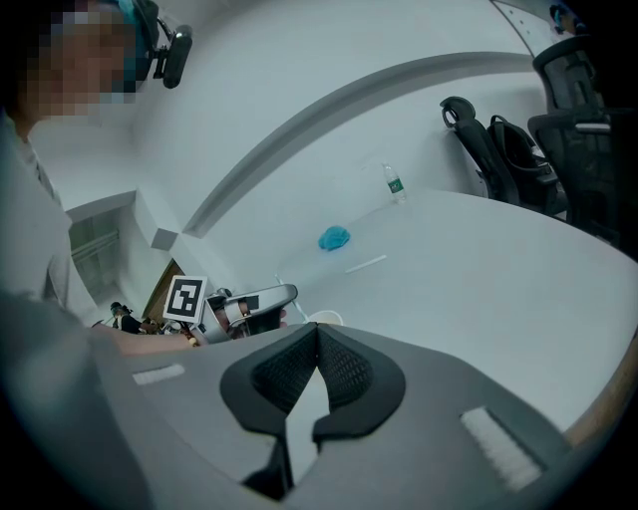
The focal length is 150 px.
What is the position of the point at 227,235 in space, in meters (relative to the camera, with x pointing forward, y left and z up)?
(1.253, 0.840, 0.152)

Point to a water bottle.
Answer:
[394, 183]

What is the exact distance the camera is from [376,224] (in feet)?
2.143

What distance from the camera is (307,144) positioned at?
880 millimetres

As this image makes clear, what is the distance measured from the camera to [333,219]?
3.474ft

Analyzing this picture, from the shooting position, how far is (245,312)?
0.187 metres

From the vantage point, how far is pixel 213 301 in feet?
0.562

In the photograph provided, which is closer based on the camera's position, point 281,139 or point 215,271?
point 281,139

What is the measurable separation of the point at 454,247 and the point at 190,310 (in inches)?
18.80

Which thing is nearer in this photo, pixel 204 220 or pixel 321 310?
pixel 321 310

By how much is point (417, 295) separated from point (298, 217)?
3.194ft

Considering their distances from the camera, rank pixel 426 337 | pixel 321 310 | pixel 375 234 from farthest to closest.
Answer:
pixel 375 234 → pixel 321 310 → pixel 426 337

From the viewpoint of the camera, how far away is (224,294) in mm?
204

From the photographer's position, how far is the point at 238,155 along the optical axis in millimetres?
828

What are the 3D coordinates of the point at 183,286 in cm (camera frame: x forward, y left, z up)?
(16.5, 18.8, -4.8)

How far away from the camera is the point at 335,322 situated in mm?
200

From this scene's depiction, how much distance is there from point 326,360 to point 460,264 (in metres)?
0.297

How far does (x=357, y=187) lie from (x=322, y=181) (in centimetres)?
23.8
